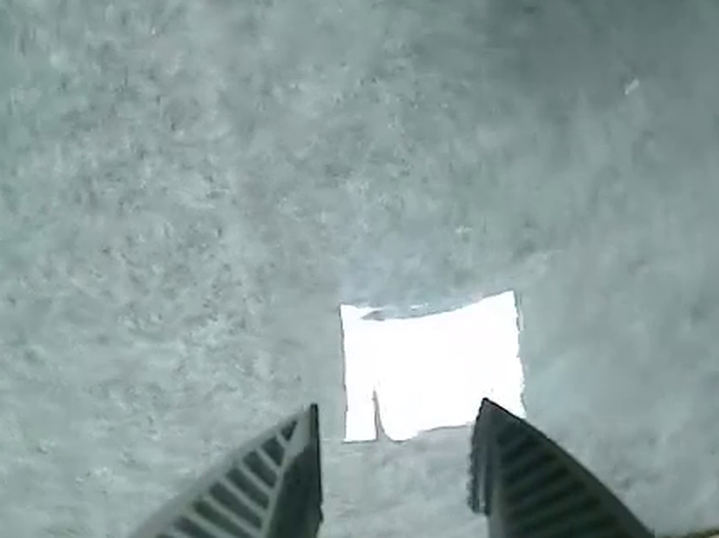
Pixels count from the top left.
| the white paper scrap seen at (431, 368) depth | 23.4 centimetres |
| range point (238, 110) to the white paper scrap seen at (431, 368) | 9.6 centimetres |
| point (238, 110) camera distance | 22.6 centimetres |
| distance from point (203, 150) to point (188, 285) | 4.3 centimetres |
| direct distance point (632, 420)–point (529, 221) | 6.8 centimetres |
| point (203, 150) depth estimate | 23.1 centimetres |
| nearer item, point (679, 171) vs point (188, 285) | point (679, 171) |
